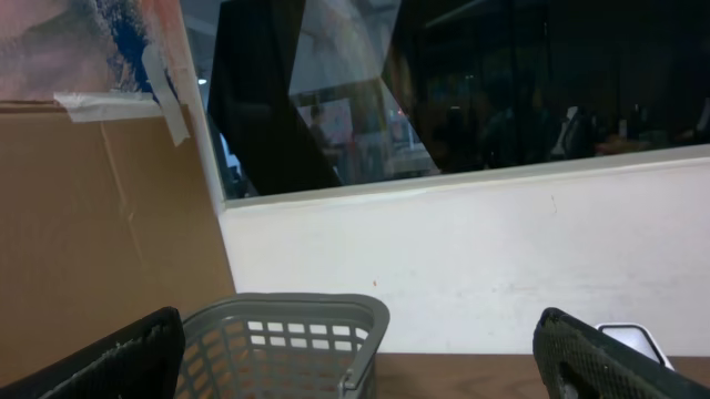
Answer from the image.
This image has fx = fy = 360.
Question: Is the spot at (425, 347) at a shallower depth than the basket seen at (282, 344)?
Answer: no

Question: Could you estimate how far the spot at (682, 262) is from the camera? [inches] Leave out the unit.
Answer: 24.6

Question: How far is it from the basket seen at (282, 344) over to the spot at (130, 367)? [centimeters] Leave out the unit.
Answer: 49.6

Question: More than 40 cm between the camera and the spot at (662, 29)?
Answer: yes

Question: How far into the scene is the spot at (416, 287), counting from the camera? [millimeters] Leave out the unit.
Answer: 756

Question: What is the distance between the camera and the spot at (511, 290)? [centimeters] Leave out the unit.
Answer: 70.8

